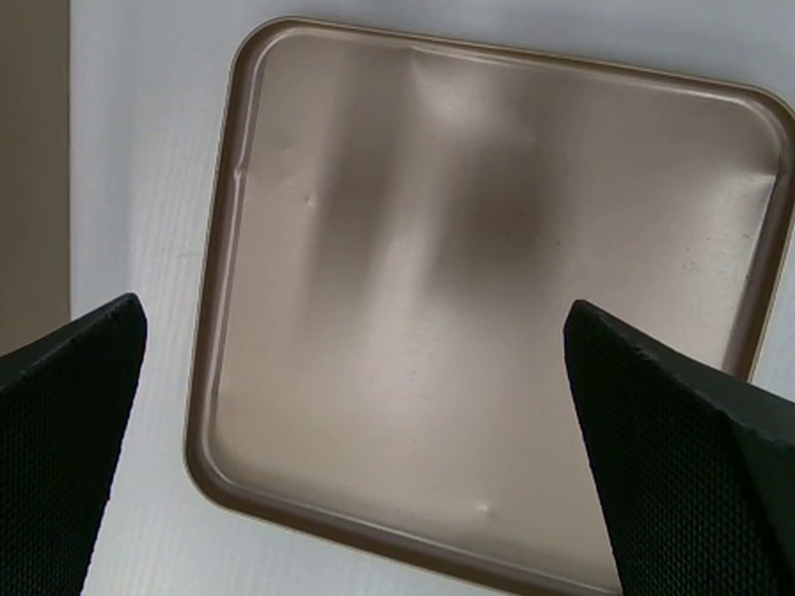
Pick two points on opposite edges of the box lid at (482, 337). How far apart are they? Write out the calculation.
Physical span ≈ 19.0 cm
Edge pixels: (444, 572), (529, 53)
Span in the image = √((529 − 444)² + (572 − 53)²) = 526 px
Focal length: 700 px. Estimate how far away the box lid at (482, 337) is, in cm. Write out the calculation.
Depth = focal length × physical span / span in the image = 700 × 19.0 / 526 = 25.3 cm
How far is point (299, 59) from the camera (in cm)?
24.1
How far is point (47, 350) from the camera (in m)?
0.110
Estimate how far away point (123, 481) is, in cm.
28.7
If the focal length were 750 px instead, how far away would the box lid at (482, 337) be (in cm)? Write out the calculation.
Depth = focal length × physical span / span in the image = 750 × 19.0 / 526 = 27.1 cm
